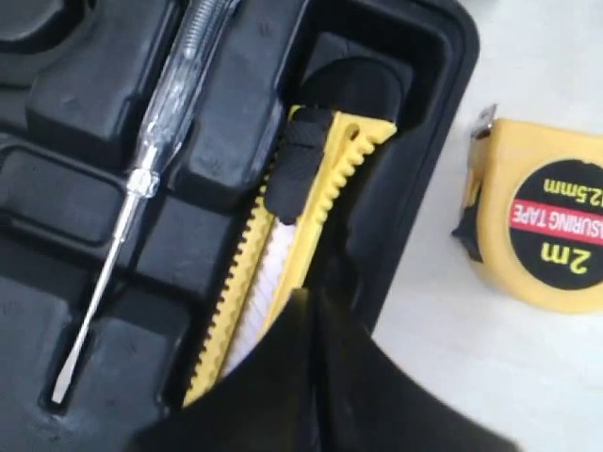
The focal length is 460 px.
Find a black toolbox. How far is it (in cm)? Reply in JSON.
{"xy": [430, 104], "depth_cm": 14.0}
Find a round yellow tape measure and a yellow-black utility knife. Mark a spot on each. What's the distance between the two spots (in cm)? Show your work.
Round yellow tape measure: pixel (546, 226), depth ≈ 14.7 cm
Yellow-black utility knife: pixel (303, 193), depth ≈ 14.4 cm
Offset across the image ≈ 7.7 cm
Depth offset = 14.7 − 14.4 = 0.3 cm
Distance = √(offset across the image² + depth offset²) = √(7.7² + 0.3²) = 7.7 cm
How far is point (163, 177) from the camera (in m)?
0.148
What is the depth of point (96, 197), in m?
0.155
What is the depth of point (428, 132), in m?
0.140
